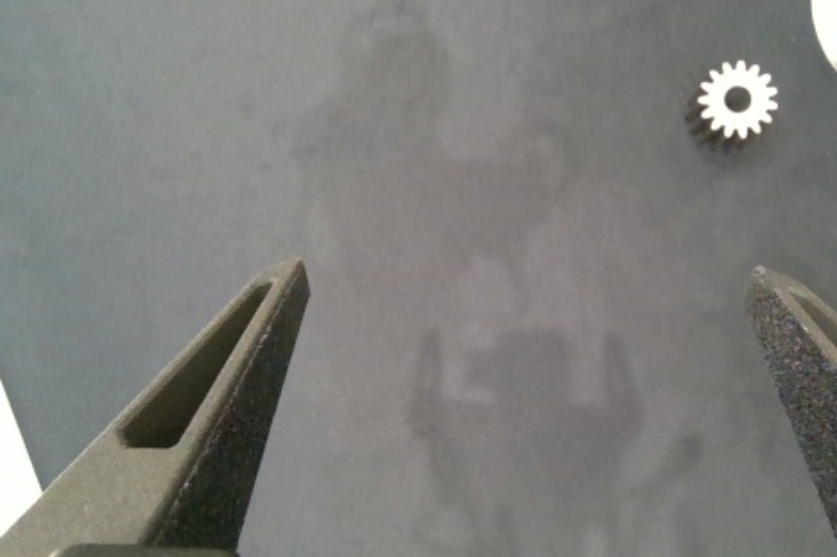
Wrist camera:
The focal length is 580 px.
What's the gear located at <735, 101>'s width? Answer: 3.9 cm
